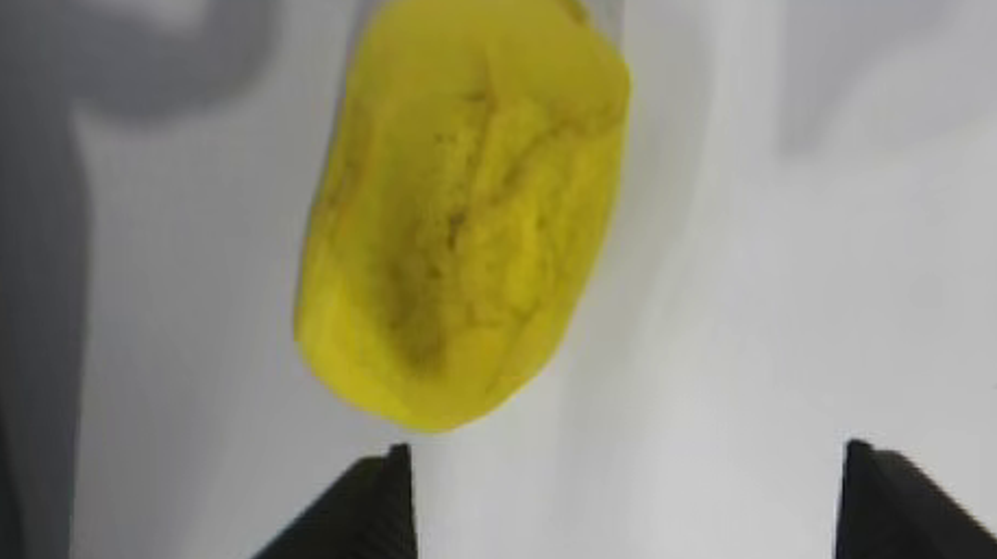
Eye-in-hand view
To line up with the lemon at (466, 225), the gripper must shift left.
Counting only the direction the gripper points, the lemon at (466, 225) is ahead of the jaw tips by 0.028 metres.
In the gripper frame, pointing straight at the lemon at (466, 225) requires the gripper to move up.
